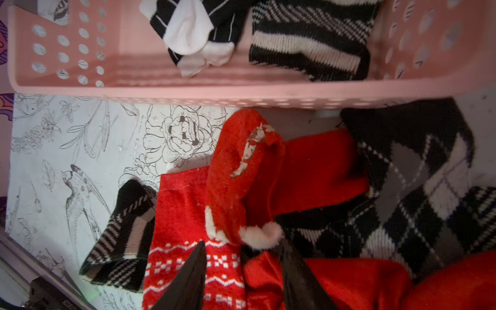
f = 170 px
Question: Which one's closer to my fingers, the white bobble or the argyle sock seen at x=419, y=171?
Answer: white bobble

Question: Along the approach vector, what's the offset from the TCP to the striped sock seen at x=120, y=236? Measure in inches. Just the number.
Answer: 1.9

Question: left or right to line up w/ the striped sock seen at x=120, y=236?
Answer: left

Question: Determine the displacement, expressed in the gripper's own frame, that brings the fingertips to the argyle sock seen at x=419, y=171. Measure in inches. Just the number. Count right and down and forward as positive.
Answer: [3.7, -1.5, 0.7]

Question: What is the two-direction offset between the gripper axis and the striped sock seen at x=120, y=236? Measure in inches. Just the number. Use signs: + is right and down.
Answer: [-4.5, 1.9]

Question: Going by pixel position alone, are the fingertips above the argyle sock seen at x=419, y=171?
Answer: no

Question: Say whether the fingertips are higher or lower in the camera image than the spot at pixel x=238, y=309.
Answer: higher

